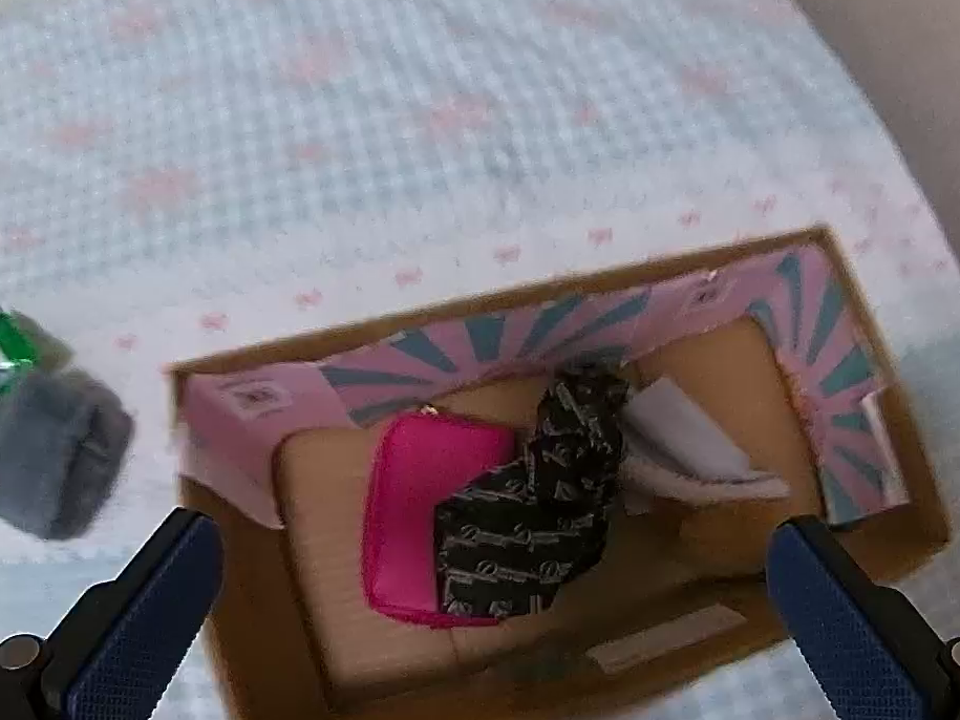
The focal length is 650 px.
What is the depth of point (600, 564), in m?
0.318
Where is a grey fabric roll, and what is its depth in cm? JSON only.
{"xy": [57, 431], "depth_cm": 28.3}
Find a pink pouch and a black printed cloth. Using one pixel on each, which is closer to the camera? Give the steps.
Pink pouch: at (430, 454), depth ≈ 29.6 cm
Black printed cloth: at (529, 522), depth ≈ 26.7 cm
Depths: 26.7 < 29.6
Closer to the camera: black printed cloth
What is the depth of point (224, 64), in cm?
42.3
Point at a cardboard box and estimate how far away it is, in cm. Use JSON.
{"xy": [325, 682], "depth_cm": 28.6}
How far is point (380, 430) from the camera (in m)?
0.337
